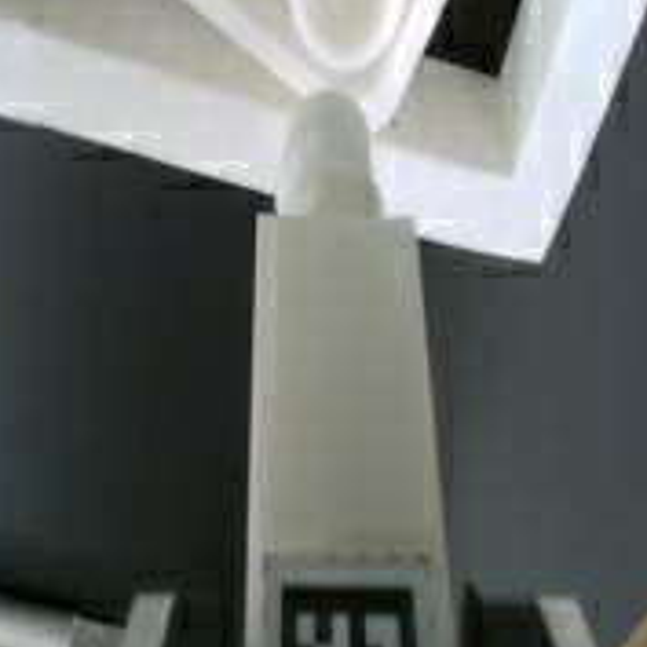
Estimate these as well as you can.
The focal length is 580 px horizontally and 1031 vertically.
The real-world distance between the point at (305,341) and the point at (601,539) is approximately 306 millimetres.
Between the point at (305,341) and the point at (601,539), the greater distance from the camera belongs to the point at (601,539).
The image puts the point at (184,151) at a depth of 185 millimetres.
